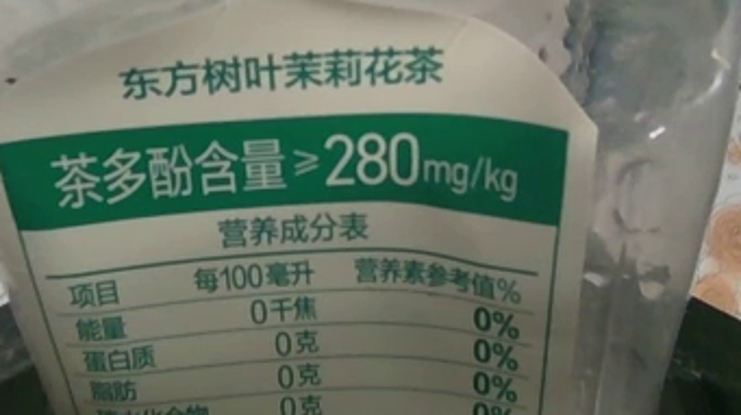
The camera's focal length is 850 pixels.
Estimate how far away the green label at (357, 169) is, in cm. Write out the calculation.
Physical span ~ 4.1 cm
Edges: (1, 173), (564, 168)
Apparent span = sqrt((564 - 1)**2 + (173 - 168)**2) = 563 px
Distance = focal length * physical span / apparent span = 850 * 4.1 / 563 = 6.2 cm
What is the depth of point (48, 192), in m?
0.06
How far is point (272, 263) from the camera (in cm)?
6.3
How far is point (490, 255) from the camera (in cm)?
6.3
